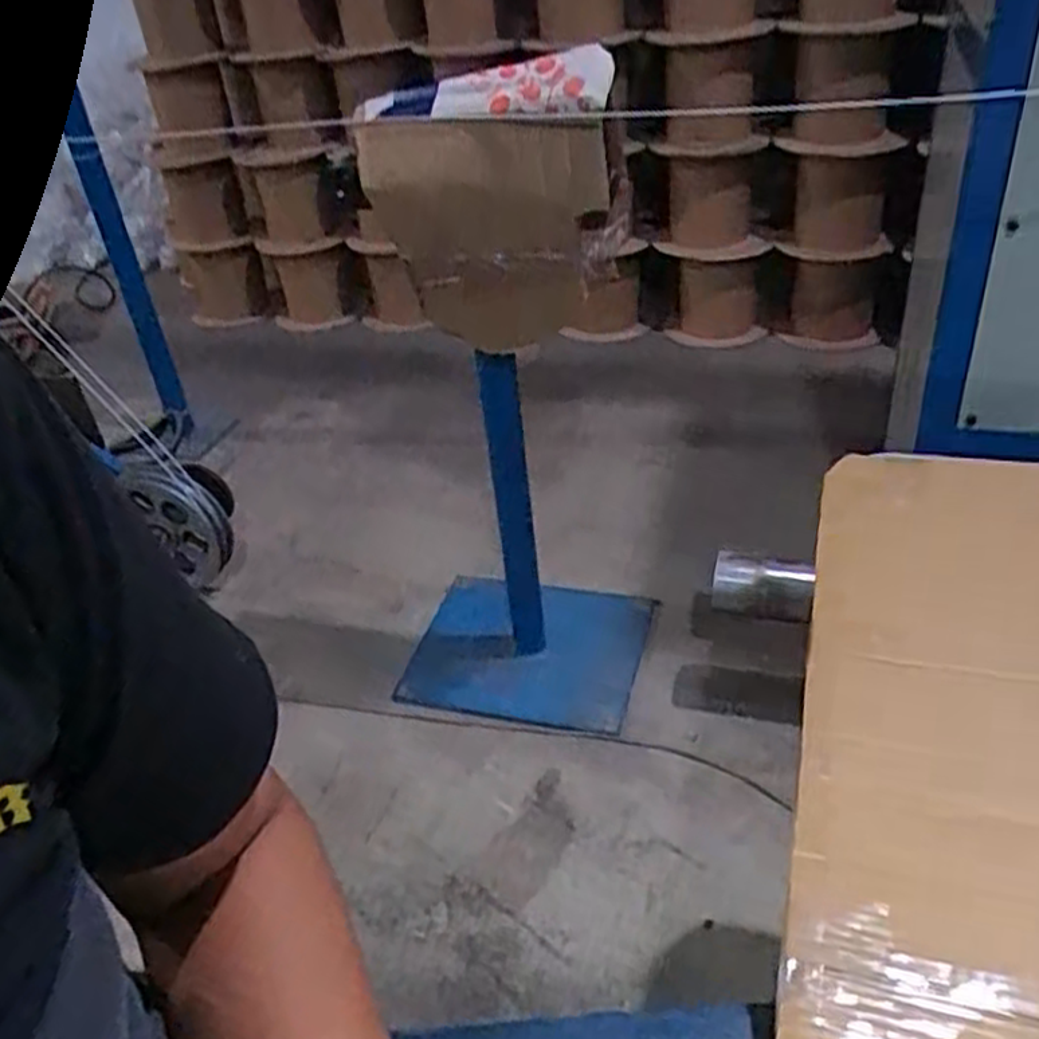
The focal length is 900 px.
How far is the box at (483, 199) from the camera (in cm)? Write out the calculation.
Edges: (498, 65), (498, 353)
Physical size ≈ 39.2 cm
Size in the image = 353 - 65 = 288 px
Depth = focal length * physical size / size in the image = 900 * 39.2 / 288 = 122.5 cm
